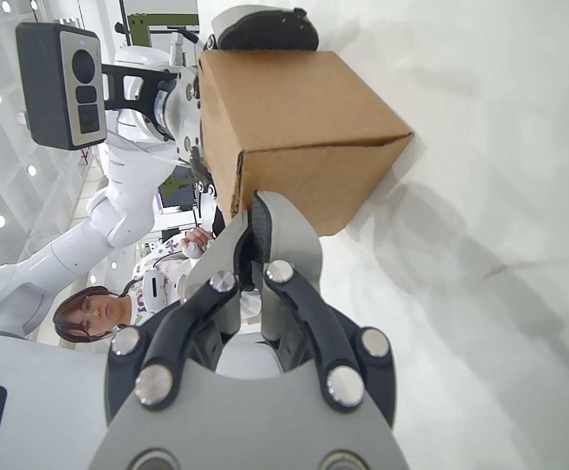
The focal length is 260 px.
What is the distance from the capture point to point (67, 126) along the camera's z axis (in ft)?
0.411

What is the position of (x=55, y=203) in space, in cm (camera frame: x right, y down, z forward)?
(-486.8, -64.2, 485.3)

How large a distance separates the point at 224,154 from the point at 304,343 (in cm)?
8.7

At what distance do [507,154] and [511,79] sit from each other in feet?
0.075

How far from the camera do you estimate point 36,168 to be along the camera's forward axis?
436.0cm

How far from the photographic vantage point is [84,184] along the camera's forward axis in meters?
5.435

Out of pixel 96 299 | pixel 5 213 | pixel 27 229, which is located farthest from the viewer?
pixel 27 229

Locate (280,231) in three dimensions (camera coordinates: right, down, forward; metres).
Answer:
(-0.002, -0.002, 0.097)

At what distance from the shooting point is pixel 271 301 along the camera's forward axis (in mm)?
88

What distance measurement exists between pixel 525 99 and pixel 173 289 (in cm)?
102.1

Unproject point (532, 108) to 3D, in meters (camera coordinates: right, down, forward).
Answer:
(0.073, -0.036, 0.070)

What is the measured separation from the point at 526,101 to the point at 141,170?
15.03 inches

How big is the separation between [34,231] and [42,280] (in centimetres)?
577.6

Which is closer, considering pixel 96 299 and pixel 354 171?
pixel 354 171

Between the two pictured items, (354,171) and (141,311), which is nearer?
(354,171)

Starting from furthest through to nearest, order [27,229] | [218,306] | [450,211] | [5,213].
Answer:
[27,229] → [5,213] → [450,211] → [218,306]

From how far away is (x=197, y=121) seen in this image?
6.88 inches

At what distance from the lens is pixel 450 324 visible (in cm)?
12.1

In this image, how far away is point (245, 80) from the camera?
11.2cm

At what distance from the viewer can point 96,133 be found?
14.5 cm

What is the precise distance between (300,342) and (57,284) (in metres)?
0.598

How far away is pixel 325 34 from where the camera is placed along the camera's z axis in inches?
5.56

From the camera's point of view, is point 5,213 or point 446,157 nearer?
point 446,157
